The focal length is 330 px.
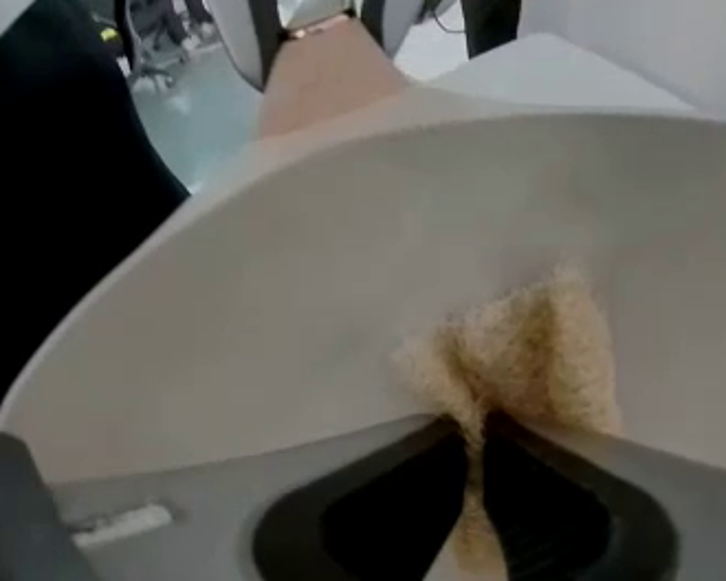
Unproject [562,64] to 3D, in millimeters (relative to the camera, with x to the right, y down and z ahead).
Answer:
(101, -124, 133)

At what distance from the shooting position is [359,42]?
0.101 meters

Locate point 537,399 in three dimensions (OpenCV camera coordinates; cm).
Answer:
(5.4, 3.7, 9.6)

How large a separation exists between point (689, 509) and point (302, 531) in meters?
0.068

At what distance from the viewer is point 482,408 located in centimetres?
10.2

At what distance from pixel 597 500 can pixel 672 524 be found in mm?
16

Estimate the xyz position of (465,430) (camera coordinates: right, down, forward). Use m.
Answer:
(0.030, 0.045, 0.100)

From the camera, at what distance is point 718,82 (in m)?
0.101

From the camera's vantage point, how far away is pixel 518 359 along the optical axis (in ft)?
0.318

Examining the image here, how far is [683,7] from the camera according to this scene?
9.2cm

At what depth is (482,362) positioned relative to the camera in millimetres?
100

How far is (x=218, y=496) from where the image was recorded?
2.51 inches

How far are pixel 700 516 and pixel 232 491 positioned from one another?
0.284ft

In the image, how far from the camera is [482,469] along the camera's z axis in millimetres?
101

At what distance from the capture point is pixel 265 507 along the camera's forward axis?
0.202ft
